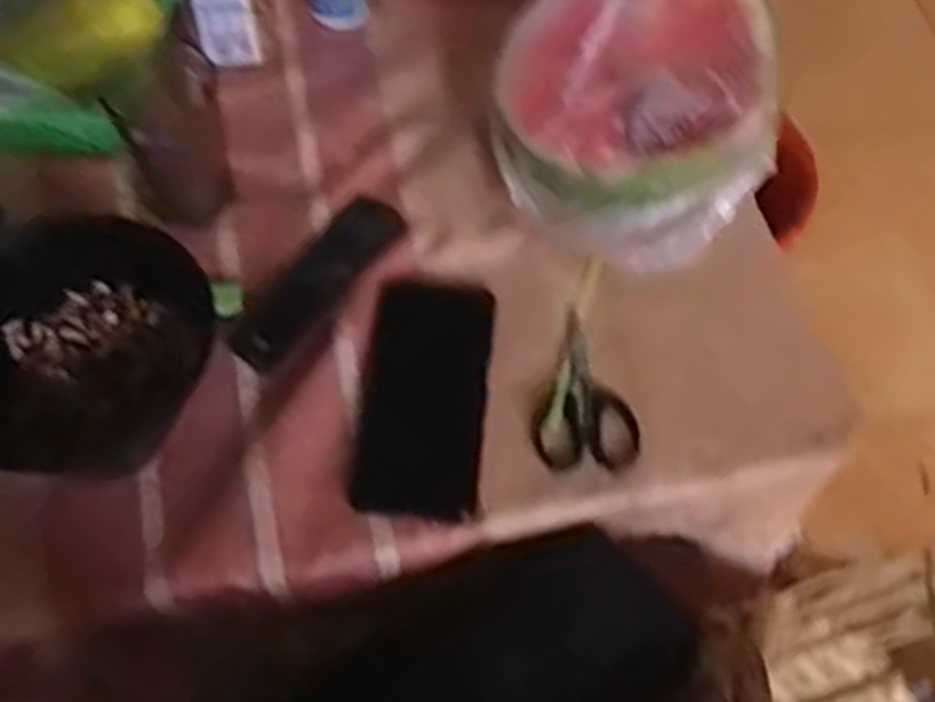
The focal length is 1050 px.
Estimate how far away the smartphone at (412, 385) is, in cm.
66.8
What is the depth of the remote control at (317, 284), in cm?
70.9
